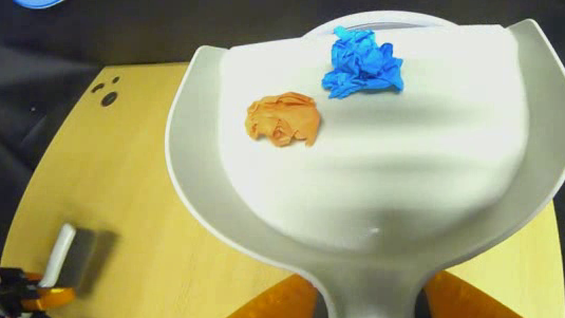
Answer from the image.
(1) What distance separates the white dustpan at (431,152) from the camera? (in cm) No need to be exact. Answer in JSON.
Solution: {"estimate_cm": 16}
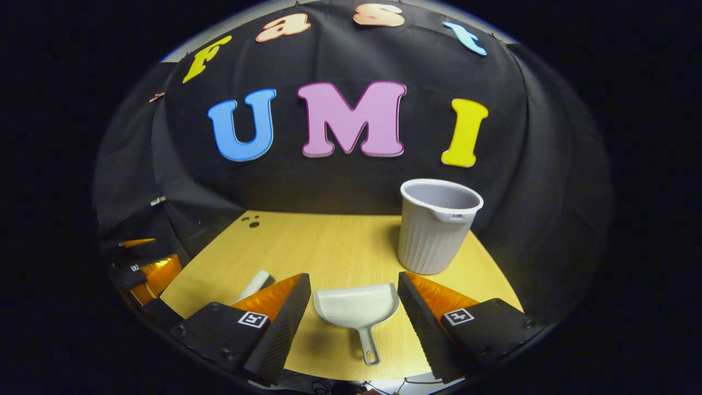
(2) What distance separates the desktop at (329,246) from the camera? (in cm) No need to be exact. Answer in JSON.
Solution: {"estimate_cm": 49}
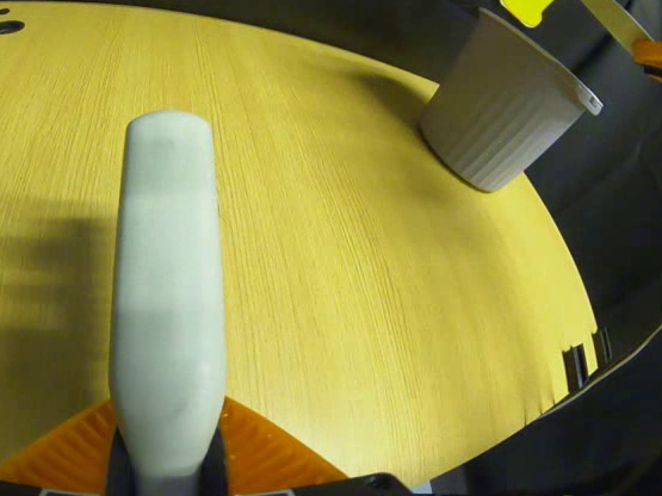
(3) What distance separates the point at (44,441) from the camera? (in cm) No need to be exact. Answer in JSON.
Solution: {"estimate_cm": 8}
